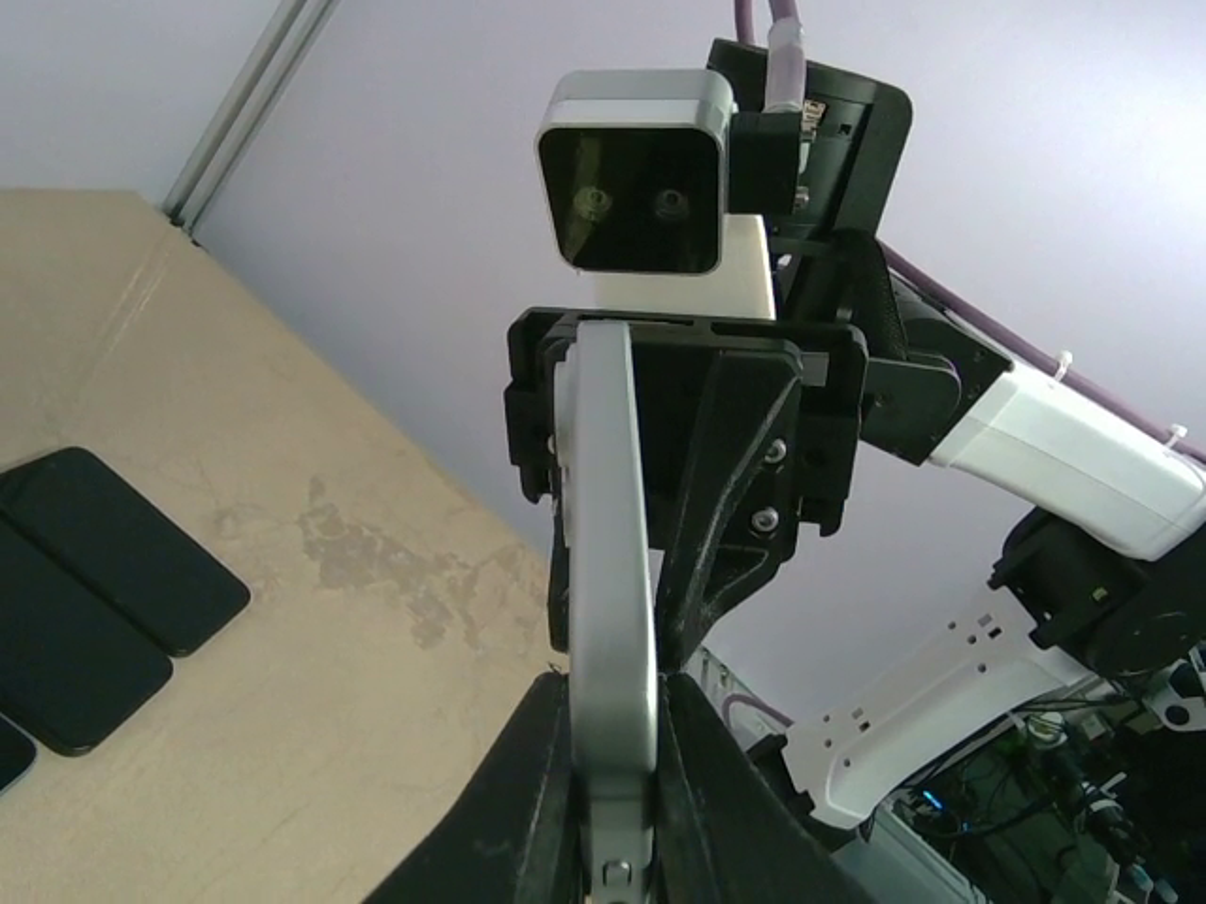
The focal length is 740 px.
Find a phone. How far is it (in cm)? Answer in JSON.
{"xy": [65, 500], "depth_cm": 42.7}
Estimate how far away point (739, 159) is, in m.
0.166
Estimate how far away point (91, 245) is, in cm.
61.9
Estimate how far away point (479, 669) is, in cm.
59.0
